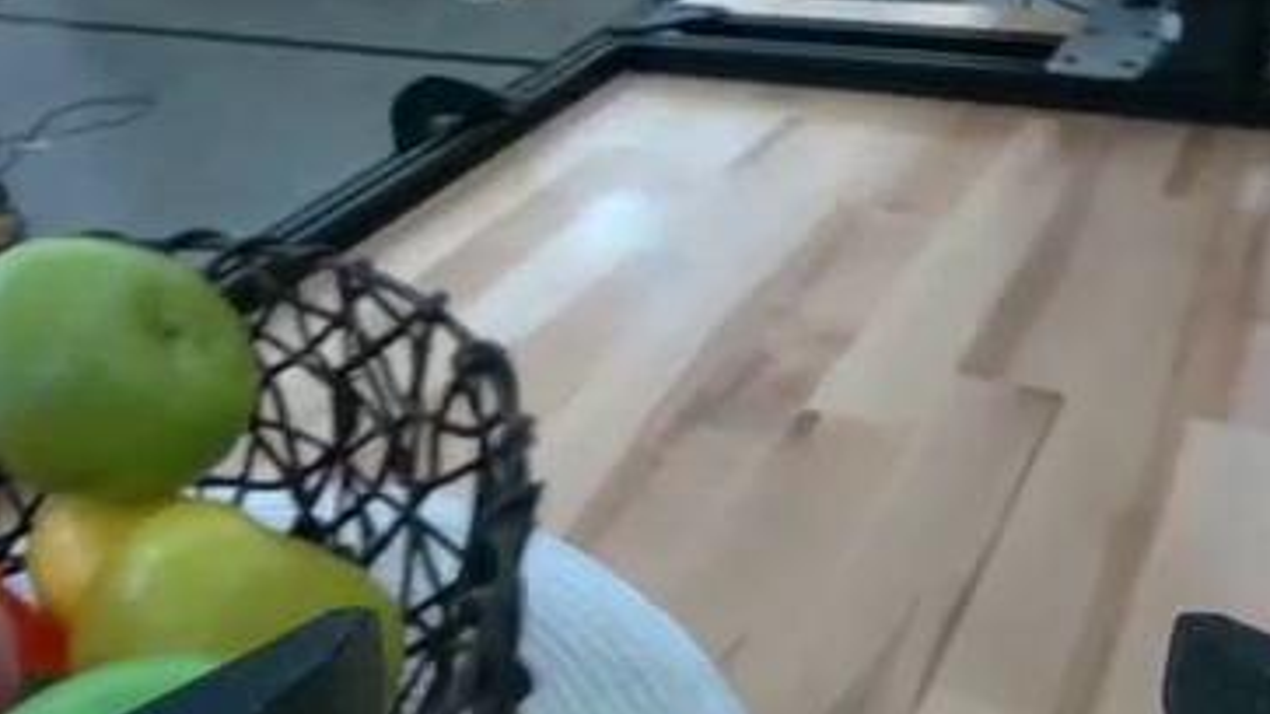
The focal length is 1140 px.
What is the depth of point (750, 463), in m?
0.423
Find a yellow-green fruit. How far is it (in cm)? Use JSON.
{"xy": [215, 586], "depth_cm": 28.8}
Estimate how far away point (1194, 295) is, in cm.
49.7
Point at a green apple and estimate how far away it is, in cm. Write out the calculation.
Pixel: (103, 358)
Edge pixels: (104, 239), (104, 498)
Apparent span = 498 − 239 = 259 px
Actual span ≈ 7.7 cm
Depth = focal length × actual span / apparent span = 1140 × 7.7 / 259 = 33.9 cm
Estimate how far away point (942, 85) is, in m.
0.692
